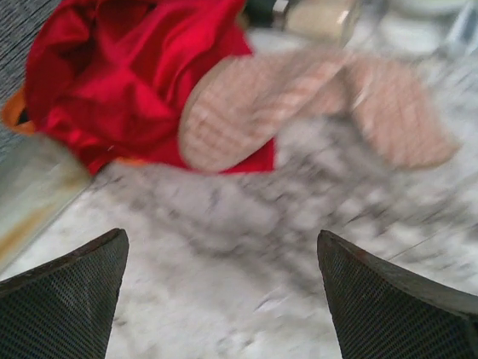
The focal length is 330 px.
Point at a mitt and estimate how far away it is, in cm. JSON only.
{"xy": [293, 101], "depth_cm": 26.8}
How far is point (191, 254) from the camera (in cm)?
28.4
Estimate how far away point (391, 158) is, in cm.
29.6
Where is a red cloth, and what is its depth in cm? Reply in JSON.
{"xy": [123, 67], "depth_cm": 30.8}
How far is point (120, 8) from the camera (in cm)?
35.6
